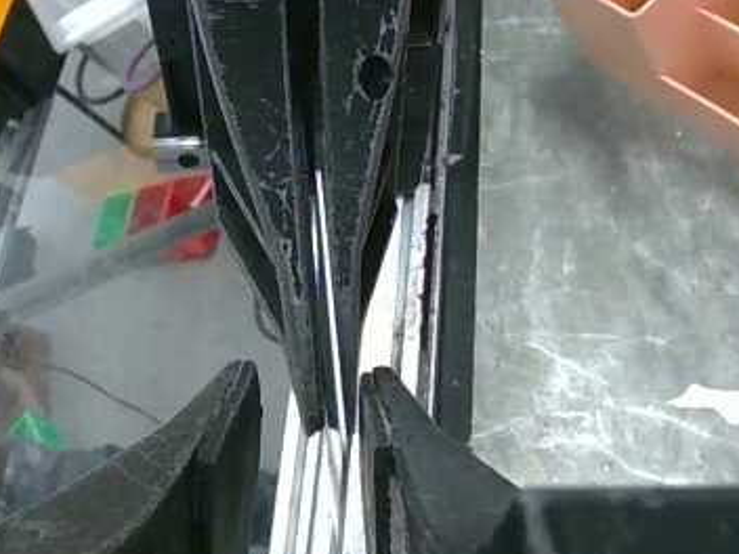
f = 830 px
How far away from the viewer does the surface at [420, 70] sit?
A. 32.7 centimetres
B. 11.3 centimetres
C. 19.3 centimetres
C.
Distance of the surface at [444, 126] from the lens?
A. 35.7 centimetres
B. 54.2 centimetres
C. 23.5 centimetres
B.
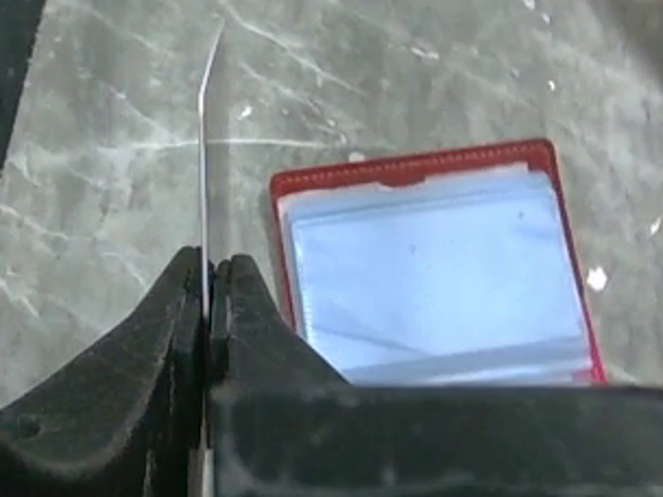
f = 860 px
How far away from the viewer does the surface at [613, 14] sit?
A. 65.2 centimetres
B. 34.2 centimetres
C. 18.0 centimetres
B.
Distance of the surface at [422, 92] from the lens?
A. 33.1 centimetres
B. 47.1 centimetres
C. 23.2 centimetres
A.
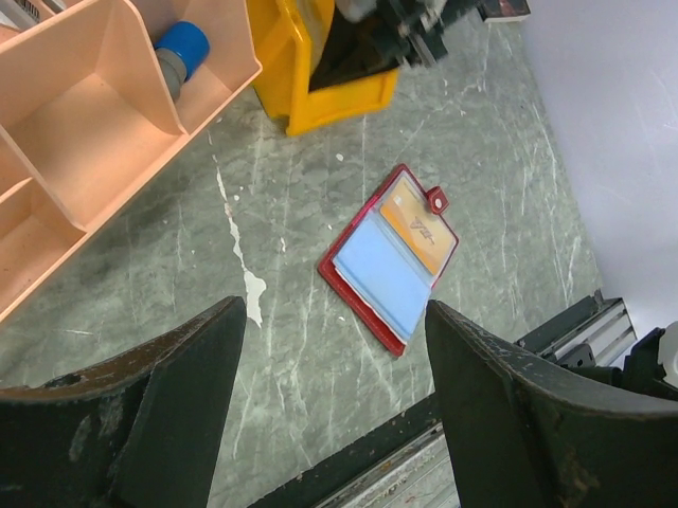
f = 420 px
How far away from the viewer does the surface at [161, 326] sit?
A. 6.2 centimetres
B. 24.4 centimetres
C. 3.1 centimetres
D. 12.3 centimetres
B.
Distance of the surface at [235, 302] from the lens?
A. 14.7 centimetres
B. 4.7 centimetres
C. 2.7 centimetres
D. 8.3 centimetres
A.
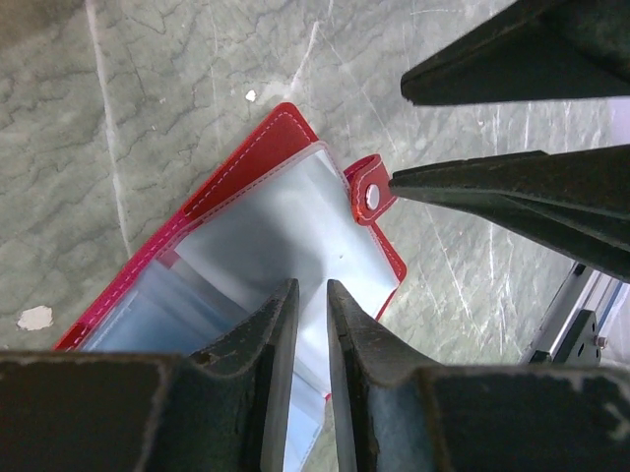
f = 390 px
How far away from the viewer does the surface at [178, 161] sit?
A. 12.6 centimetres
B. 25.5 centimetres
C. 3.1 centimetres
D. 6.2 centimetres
A.
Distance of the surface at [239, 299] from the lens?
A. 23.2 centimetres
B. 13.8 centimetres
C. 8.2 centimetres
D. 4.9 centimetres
B.
